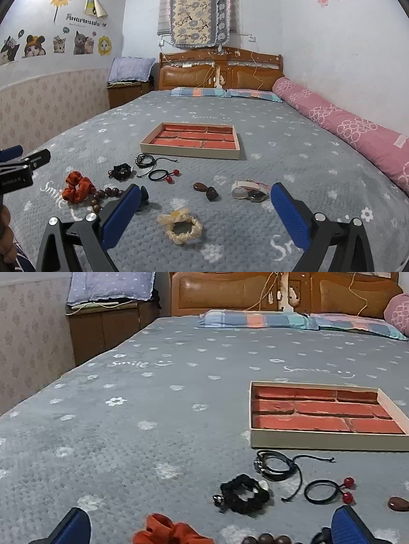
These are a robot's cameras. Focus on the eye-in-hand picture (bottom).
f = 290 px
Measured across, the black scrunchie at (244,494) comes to 6.6 cm.
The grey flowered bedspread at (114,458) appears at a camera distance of 45.8 cm.
